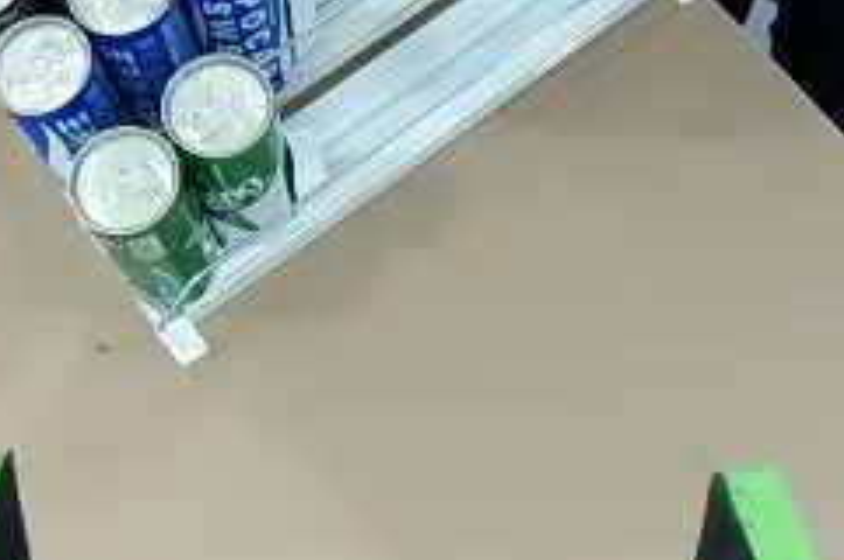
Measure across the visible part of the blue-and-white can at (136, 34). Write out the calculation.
Physical size ≈ 4.4 cm
Edge pixels: (99, 55), (179, 11)
Size in pixels = √((179 - 99)² + (55 - 11)²) = 91 px
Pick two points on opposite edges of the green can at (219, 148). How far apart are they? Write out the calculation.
Physical size ≈ 4.9 cm
Edge pixels: (182, 166), (278, 122)
Size in pixels = √((278 - 182)² + (166 - 122)²) = 106 px
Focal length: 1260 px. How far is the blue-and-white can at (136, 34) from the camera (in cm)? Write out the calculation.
Depth = focal length · physical size / size in pixels = 1260 · 4.4 / 91 = 60.9 cm
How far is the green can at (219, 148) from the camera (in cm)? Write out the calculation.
Depth = focal length · physical size / size in pixels = 1260 · 4.9 / 106 = 58.2 cm
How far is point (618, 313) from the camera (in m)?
0.665
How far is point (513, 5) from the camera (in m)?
0.736
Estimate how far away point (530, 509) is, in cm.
62.9
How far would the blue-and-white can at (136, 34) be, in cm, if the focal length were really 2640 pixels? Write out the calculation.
Depth = focal length · physical size / size in pixels = 2640 · 4.4 / 91 = 127.6 cm
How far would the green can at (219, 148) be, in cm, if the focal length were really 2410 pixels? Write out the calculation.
Depth = focal length · physical size / size in pixels = 2410 · 4.9 / 106 = 111.4 cm
